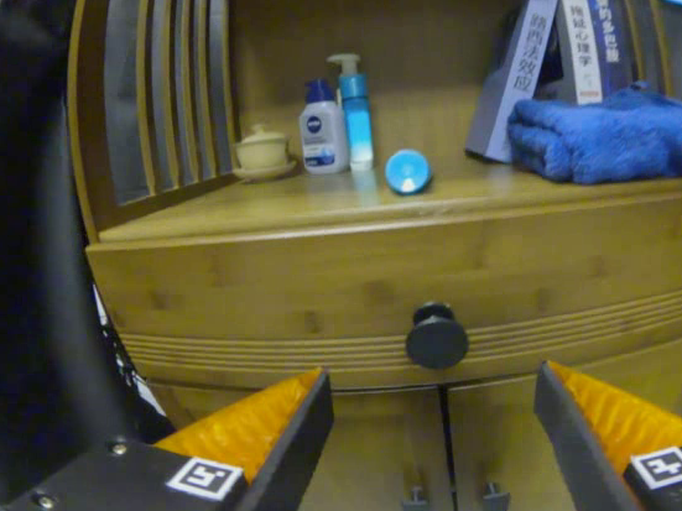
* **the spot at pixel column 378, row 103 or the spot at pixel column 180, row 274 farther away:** spot at pixel column 378, row 103
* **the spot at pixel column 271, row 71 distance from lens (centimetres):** 56.2
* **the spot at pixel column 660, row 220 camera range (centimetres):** 21.4
